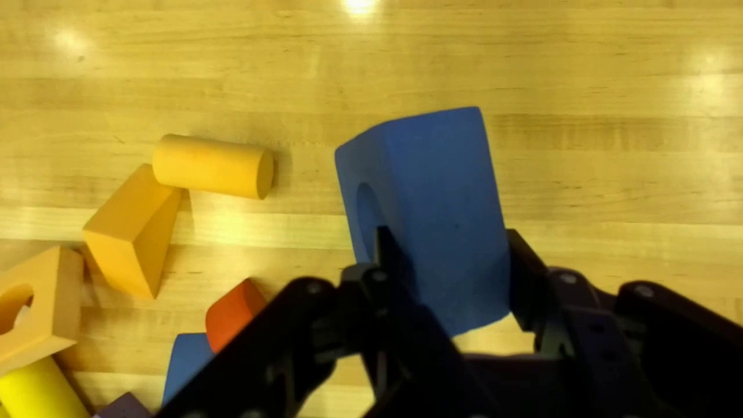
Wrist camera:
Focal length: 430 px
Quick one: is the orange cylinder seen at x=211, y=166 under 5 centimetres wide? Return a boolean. True
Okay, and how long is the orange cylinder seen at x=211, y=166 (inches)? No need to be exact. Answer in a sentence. Judging from the image, the orange cylinder seen at x=211, y=166 is about 3 inches long.
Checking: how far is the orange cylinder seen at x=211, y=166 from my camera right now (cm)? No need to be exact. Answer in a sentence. The camera sees the orange cylinder seen at x=211, y=166 at a depth of 29 centimetres.
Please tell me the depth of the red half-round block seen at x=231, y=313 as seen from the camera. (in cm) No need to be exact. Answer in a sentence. The camera sees the red half-round block seen at x=231, y=313 at a depth of 30 centimetres.
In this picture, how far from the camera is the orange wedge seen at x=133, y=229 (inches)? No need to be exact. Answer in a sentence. The estimated depth of the orange wedge seen at x=133, y=229 from the camera is 11 inches.
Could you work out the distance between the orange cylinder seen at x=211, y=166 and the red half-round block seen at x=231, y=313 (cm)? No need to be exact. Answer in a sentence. A straight line from the orange cylinder seen at x=211, y=166 to the red half-round block seen at x=231, y=313 would be 10 centimetres long.
